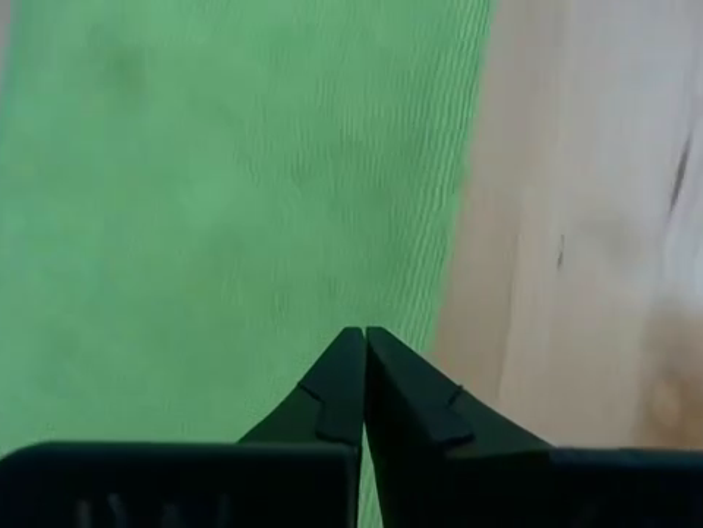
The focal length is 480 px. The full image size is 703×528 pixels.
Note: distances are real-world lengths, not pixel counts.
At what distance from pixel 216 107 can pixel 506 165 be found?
9.8 centimetres

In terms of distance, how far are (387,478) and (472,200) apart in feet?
0.341

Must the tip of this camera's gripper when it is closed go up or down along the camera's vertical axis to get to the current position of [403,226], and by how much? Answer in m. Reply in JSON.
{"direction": "up", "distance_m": 0.032}

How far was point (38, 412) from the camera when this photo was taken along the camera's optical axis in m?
0.137

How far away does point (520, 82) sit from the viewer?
165 millimetres

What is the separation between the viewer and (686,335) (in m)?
0.162

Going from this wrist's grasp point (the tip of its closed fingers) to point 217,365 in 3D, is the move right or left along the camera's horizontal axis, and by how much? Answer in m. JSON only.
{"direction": "left", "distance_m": 0.044}

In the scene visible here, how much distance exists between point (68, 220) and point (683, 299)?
202mm

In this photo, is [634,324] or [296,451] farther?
[634,324]

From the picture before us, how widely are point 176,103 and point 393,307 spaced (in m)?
0.097

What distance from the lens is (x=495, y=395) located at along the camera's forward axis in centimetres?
15.4

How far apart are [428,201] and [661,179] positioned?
81 mm

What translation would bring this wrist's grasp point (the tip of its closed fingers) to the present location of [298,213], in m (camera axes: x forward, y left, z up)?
(0.043, 0.020, 0.036)

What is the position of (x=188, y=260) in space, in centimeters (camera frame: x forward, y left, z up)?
(14.7, 5.2, 0.1)

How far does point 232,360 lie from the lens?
0.145 m

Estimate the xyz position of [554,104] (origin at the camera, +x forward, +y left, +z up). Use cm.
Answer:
(16.6, -6.8, 5.4)

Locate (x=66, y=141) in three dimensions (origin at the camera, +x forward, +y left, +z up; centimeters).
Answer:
(14.6, 9.2, 3.9)

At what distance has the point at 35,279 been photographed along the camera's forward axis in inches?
5.54

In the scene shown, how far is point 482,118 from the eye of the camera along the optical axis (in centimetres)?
16.3

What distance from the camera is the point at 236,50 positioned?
0.156 meters

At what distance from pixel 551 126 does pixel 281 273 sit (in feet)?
0.339

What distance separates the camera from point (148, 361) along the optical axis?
142mm

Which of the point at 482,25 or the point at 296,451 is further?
the point at 482,25

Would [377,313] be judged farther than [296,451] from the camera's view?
Yes

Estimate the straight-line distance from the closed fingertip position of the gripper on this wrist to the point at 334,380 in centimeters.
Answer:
3.4
